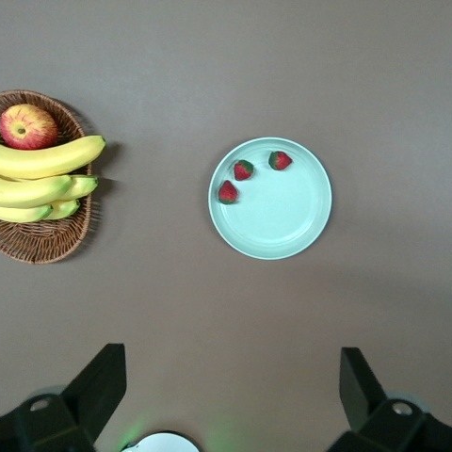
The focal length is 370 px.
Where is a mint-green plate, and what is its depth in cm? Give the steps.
Position in the image: (277, 217)
Endpoints: (208, 198), (330, 198)
Span in pixels = 330 - 208 = 122 px
Physical span ≈ 19.8 cm
Distance = focal length * physical span / span in pixels = 370 * 19.8 / 122 = 60.0 cm
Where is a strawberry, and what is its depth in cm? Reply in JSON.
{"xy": [279, 160], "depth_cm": 57.1}
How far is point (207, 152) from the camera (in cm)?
60.3
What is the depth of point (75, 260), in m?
0.647
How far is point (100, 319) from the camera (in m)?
0.669
